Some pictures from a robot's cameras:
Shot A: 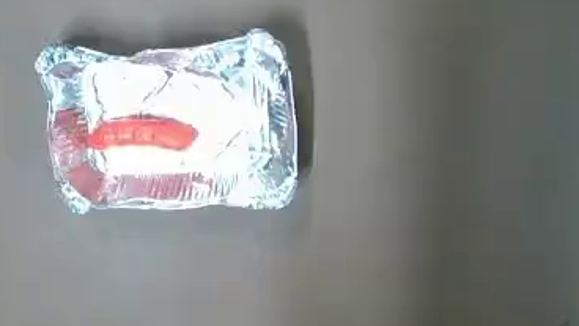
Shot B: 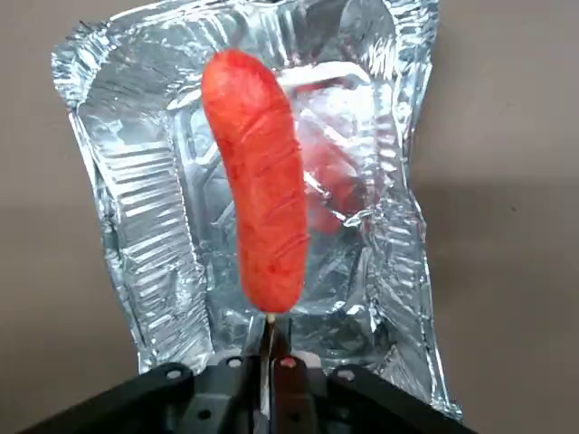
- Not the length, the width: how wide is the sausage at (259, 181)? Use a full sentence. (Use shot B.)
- To fit around the sausage at (259, 181), the fingers should spread 2.4 centimetres.
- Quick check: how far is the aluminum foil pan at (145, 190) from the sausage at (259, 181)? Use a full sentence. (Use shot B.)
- Going straight from the aluminum foil pan at (145, 190) to the sausage at (259, 181) covers 9.1 centimetres.
